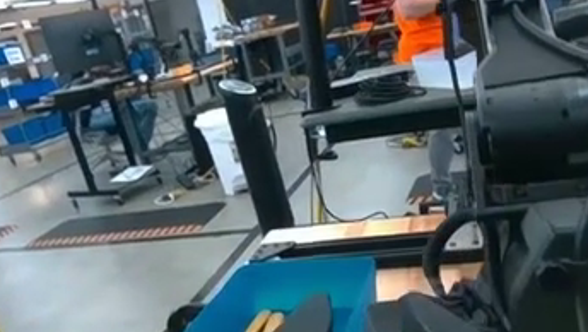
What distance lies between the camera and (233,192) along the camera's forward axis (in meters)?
4.21

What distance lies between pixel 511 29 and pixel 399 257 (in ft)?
1.53

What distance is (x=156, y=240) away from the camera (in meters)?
3.61

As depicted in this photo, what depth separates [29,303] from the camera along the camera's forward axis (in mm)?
3069

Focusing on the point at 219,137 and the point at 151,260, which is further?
the point at 219,137

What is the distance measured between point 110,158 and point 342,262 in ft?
15.66

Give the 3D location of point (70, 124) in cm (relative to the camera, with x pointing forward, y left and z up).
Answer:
(450.4, 176.3, 32.1)

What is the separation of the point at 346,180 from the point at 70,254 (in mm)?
1901

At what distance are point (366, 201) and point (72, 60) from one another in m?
2.61

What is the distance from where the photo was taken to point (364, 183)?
3629 millimetres

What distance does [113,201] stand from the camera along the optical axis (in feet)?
15.15

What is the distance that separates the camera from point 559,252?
0.23m

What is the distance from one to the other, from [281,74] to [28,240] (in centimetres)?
273.5

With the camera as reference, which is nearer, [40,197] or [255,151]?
[255,151]

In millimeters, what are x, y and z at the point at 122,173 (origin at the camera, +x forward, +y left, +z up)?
(4830, 1470, -76)

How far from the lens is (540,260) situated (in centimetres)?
23.6

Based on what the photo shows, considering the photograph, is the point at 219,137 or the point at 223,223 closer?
the point at 223,223

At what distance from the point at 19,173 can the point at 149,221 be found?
2.53m

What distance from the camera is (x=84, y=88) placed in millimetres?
4427

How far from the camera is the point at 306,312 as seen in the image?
0.09m

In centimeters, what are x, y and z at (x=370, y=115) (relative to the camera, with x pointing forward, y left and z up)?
(111.9, -15.3, 9.9)

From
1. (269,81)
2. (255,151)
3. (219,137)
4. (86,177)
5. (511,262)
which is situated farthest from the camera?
(269,81)

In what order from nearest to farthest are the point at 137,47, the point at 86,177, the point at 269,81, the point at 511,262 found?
the point at 511,262 → the point at 86,177 → the point at 137,47 → the point at 269,81
